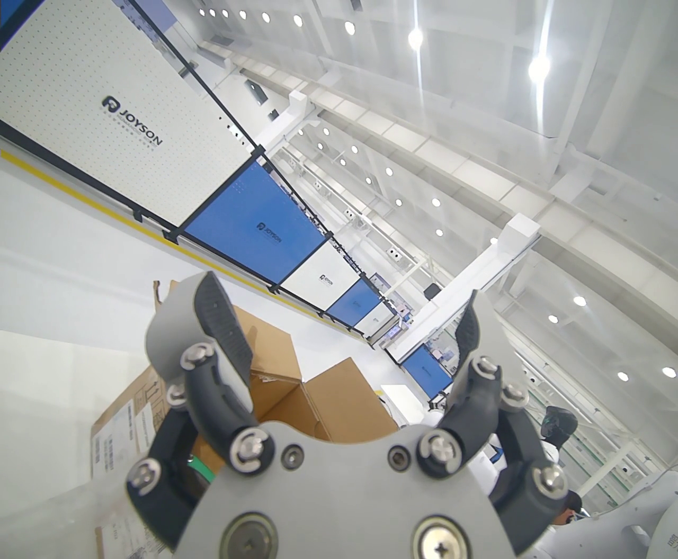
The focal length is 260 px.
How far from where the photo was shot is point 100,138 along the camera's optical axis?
1539 mm

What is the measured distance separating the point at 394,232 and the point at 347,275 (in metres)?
4.629

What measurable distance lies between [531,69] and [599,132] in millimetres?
1507

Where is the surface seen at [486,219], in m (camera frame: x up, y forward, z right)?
(1.406, 5.877, 3.280)

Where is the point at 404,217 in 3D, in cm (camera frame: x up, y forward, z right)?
(201.1, 827.0, 190.5)

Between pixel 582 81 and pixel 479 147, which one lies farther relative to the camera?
pixel 479 147

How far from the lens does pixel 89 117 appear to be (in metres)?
1.443

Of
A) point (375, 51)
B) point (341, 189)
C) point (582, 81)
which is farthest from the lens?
point (341, 189)

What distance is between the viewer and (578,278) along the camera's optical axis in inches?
198.21

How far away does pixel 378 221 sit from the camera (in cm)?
835.2

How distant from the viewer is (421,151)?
20.233ft

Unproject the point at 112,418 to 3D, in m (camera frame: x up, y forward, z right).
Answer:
(-0.175, 0.297, -0.293)

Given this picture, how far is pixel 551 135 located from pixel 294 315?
5438 millimetres

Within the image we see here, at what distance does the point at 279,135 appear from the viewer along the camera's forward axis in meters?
7.578

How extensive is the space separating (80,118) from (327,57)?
7195 mm

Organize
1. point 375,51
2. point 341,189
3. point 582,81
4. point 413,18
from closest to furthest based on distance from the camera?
point 582,81 < point 413,18 < point 375,51 < point 341,189

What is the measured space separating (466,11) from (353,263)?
4452mm

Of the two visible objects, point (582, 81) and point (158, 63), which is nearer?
point (158, 63)

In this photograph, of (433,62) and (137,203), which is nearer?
(137,203)

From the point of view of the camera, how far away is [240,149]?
2.067 metres

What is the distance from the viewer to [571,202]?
4.507 m

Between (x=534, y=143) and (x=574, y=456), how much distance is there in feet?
25.161

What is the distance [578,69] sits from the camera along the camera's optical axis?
3290 mm
